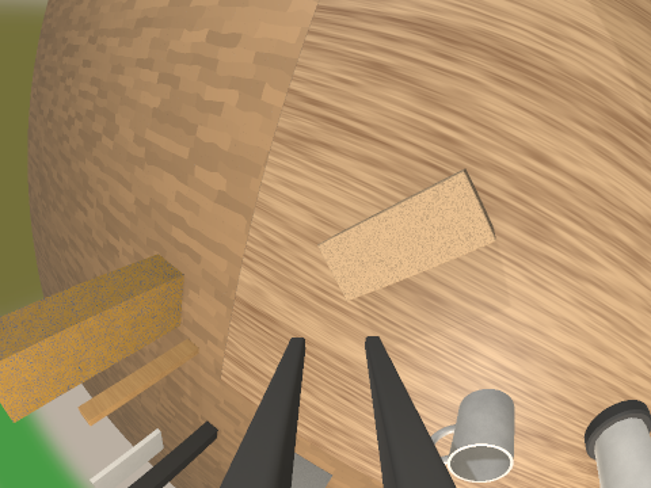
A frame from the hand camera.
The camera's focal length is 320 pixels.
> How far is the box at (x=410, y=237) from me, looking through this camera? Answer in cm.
24.6 centimetres
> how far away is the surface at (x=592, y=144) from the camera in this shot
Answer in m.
0.195 metres
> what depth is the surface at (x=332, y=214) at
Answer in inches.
12.7 inches
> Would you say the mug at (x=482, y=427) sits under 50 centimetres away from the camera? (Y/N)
Y
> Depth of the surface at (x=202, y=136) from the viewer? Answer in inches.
47.7 inches
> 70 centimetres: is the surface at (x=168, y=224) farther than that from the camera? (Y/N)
Y
